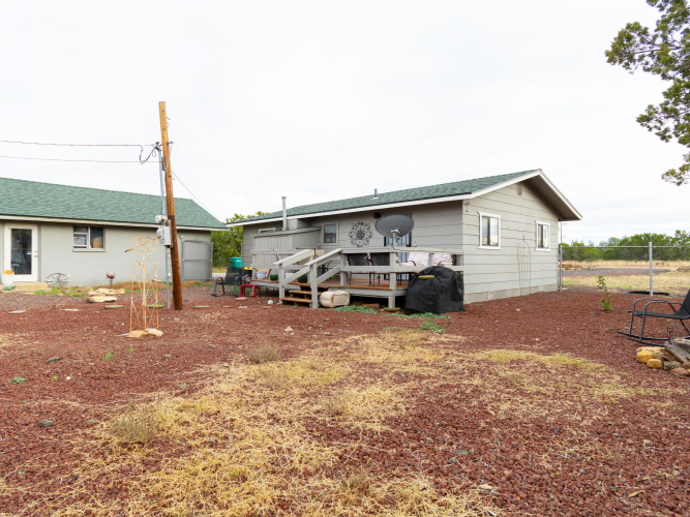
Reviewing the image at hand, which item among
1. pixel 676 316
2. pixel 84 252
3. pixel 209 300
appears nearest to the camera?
pixel 676 316

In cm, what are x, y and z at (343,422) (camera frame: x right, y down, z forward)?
(-1, 119, 286)

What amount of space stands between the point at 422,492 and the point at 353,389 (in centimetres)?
161

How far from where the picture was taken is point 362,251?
362 inches

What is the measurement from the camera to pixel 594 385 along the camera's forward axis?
376 cm

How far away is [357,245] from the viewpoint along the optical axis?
487 inches

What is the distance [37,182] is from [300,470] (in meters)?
19.9

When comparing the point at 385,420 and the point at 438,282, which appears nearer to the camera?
the point at 385,420

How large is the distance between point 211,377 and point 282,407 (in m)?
1.18

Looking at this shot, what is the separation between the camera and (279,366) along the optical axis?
4.32 metres

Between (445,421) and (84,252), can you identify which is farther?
(84,252)

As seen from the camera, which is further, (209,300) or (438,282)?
(209,300)

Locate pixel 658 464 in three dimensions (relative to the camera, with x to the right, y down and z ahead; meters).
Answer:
(1.80, 1.18, 2.28)

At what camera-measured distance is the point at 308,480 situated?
2118mm

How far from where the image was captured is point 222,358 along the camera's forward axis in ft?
15.6

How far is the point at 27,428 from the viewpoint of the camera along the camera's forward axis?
8.82 ft

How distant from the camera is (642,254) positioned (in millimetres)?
25077

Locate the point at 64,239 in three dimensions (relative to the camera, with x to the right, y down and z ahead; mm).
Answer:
(-10329, -710, 14285)

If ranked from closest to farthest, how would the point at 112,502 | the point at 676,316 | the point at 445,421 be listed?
the point at 112,502 → the point at 445,421 → the point at 676,316

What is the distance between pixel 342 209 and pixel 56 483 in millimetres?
10621

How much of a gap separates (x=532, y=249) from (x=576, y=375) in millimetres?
9790

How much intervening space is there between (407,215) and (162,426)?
9519 mm

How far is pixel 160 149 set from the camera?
9052 mm
